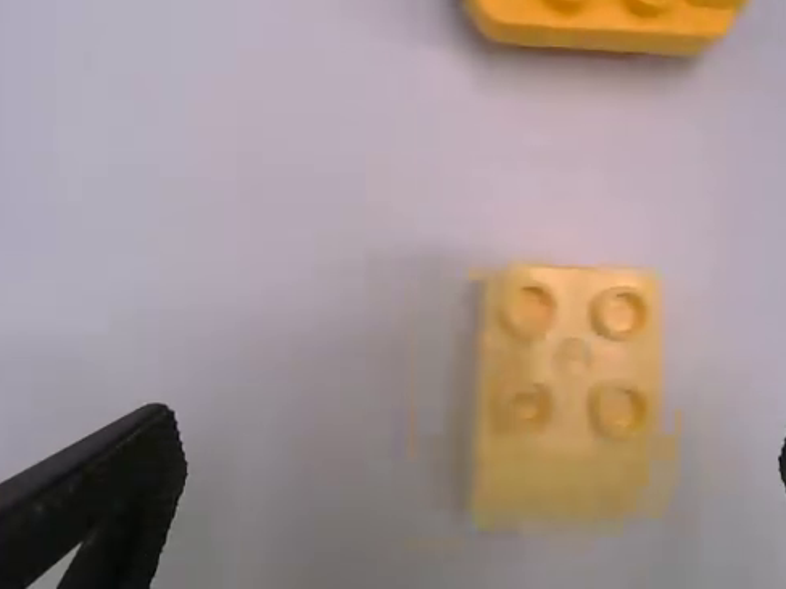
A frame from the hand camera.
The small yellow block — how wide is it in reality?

0.031 m

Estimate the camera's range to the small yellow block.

0.107 m

